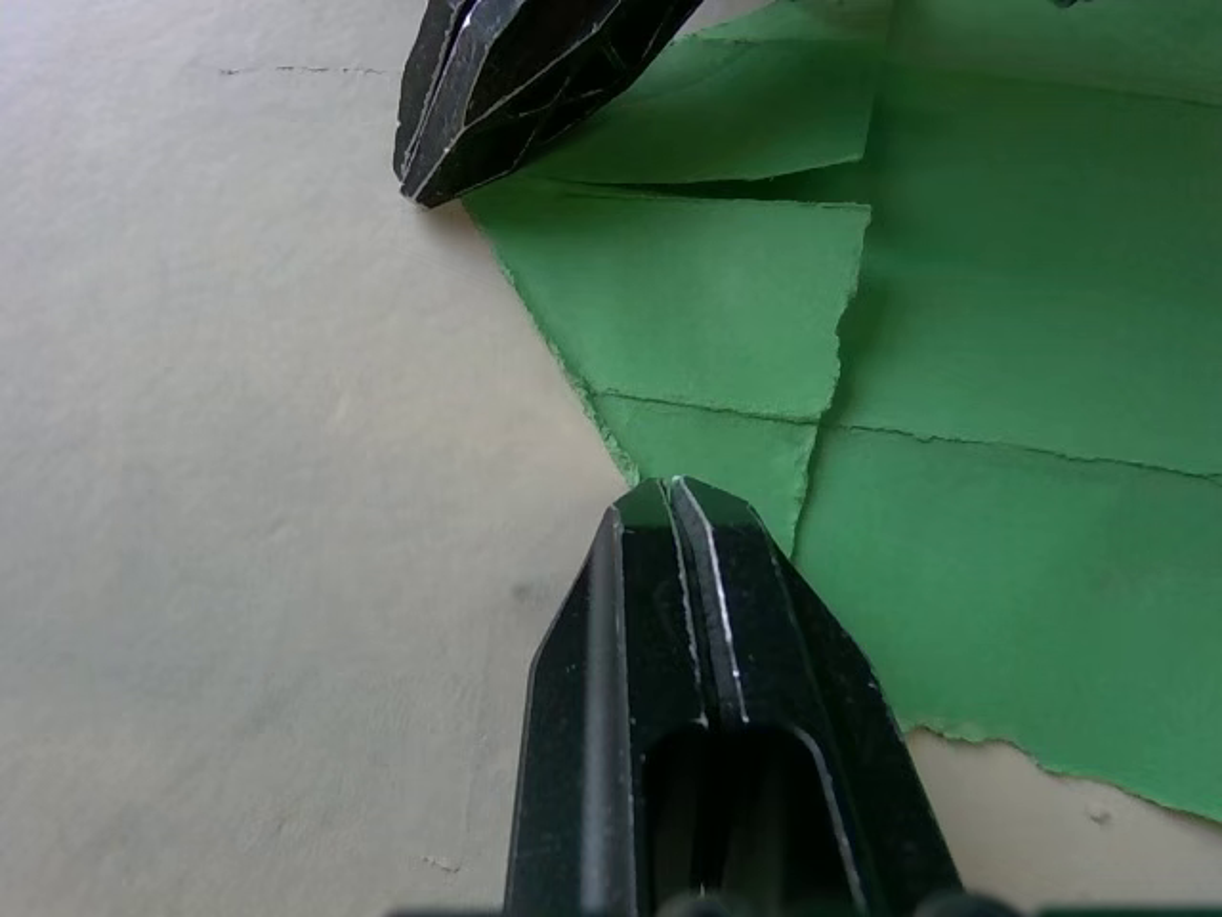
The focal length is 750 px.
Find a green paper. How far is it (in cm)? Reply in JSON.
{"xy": [1028, 597], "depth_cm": 9.4}
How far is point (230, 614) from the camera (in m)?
0.100
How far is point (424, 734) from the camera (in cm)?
9.4
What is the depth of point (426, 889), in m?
0.087
